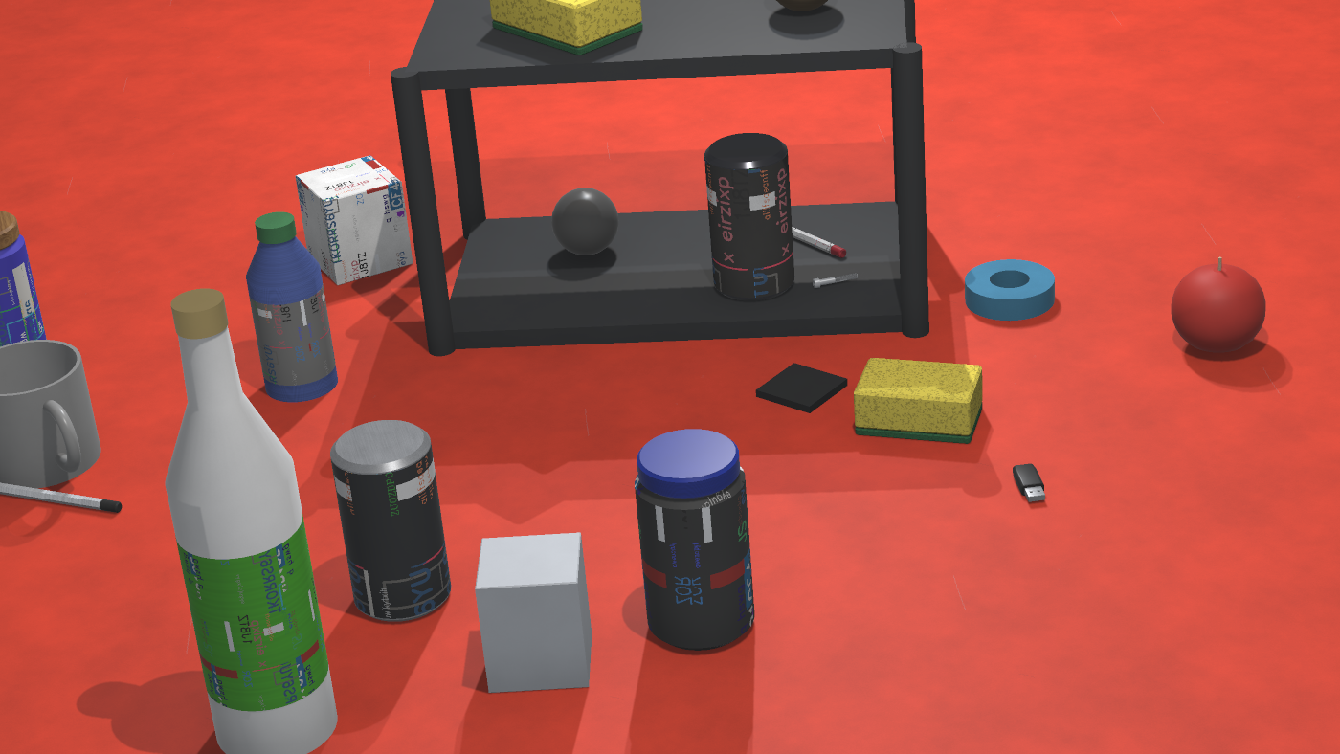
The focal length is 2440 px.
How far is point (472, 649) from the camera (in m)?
1.593
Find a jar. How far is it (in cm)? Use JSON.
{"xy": [694, 539], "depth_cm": 152.5}
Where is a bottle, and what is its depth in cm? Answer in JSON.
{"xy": [244, 553], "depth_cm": 142.9}
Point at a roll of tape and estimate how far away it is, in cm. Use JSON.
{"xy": [1009, 290], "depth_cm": 194.2}
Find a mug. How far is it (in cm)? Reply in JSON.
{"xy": [46, 415], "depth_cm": 179.6}
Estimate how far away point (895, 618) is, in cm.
158.8
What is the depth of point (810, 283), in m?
1.986
